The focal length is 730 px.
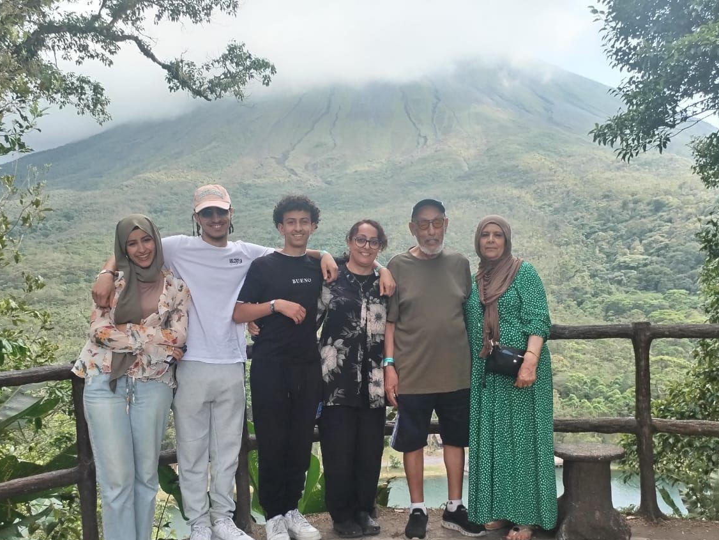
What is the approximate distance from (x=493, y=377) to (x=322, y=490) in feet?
4.75

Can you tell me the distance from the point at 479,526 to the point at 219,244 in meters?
1.77

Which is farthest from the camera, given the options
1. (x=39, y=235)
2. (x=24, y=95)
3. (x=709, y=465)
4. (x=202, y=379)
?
(x=39, y=235)

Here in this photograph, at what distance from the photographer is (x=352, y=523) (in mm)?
3364

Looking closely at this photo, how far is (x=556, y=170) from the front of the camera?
74026 mm

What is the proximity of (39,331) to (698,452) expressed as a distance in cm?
676

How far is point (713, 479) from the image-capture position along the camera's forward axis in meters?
4.45

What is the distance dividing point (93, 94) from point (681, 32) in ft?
26.7

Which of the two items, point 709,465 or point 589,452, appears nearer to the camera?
point 589,452

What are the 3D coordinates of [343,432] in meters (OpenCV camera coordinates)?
(-0.07, 0.74, 3.24)

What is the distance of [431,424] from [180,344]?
136 cm

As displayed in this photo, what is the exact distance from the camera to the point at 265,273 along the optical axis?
3.09m

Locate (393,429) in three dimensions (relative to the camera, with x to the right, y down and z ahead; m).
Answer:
(0.17, 0.83, 3.74)

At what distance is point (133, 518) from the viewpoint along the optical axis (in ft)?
9.56

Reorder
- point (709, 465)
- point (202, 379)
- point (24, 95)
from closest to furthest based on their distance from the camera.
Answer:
point (202, 379), point (24, 95), point (709, 465)

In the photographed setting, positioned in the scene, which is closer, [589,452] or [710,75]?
[589,452]

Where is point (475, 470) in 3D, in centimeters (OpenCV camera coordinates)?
(52, 91, 325)

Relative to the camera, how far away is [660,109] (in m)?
8.42

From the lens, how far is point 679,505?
16.3 metres

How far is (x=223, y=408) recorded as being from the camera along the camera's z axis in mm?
3084

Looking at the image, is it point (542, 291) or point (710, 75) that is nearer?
point (542, 291)

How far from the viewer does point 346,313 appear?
323cm

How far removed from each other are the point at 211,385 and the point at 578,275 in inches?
1686
